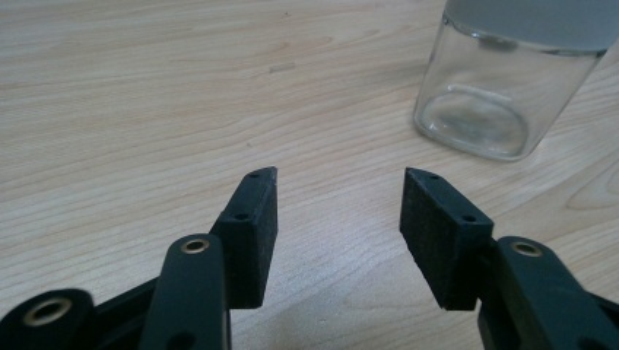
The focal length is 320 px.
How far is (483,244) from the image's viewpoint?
2.84 inches

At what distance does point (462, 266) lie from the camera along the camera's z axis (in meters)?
0.07
